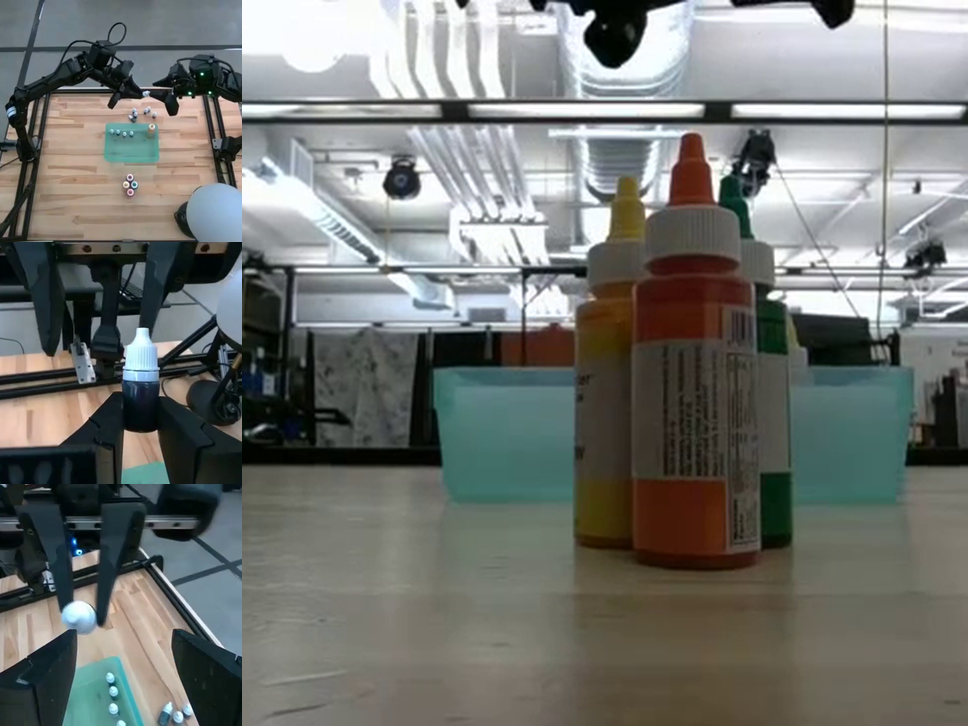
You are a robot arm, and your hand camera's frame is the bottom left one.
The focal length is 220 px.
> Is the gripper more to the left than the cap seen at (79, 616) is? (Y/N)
N
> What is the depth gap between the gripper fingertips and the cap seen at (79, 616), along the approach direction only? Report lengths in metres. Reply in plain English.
The remaining forward travel before the fingers are even with the cap seen at (79, 616) is 0.006 m.
